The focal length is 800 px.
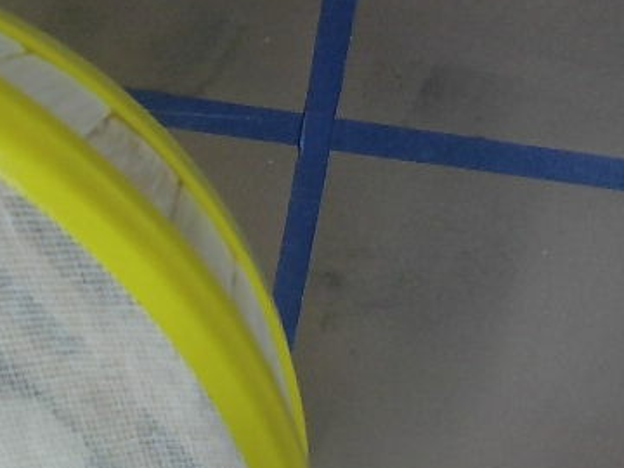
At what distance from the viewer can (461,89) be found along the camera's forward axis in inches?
9.84

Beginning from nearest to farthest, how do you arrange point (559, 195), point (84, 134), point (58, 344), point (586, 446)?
point (84, 134) → point (58, 344) → point (559, 195) → point (586, 446)

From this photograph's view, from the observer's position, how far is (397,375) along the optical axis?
0.903 ft

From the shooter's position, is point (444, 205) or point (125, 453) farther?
point (444, 205)

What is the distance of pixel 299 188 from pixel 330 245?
2.2 centimetres

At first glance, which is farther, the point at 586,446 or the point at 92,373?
the point at 586,446

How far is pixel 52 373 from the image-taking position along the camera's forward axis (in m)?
0.154

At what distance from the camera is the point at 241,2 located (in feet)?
0.769

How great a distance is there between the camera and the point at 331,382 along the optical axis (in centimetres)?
27.3

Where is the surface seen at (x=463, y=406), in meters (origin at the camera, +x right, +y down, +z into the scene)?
(0.053, 0.060, 0.282)

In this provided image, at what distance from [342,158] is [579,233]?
82 millimetres

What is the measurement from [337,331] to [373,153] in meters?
0.061

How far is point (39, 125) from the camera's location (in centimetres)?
10.1

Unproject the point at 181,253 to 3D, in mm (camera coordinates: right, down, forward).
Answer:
(-18, 3, 111)

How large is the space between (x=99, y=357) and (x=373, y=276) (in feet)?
0.418

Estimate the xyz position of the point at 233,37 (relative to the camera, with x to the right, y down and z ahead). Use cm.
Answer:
(-2.3, -5.7, 23.7)

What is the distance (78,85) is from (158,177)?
0.063 feet

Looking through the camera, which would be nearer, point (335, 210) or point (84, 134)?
point (84, 134)

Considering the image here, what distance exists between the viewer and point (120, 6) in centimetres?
23.0

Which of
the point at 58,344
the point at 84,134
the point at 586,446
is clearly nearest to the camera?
the point at 84,134

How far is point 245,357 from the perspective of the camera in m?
0.117

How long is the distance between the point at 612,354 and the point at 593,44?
10.5 cm

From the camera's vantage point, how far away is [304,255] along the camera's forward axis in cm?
25.9
